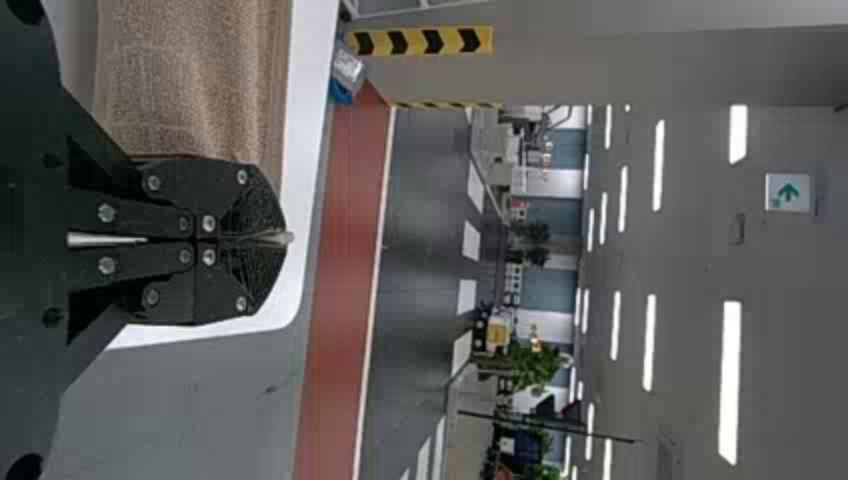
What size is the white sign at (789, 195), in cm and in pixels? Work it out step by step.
Physical span ~ 21.5 cm
Edges: (789, 175), (789, 211)
Span in the image = 211 - 175 = 36 px
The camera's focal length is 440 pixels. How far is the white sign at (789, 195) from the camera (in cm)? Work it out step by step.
Depth = focal length * physical span / span in the image = 440 * 21.5 / 36 = 262.8 cm
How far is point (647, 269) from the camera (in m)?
6.304
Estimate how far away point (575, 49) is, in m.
2.105
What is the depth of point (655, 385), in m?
5.428
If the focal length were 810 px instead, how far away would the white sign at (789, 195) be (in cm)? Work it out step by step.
Depth = focal length * physical span / span in the image = 810 * 21.5 / 36 = 483.8 cm
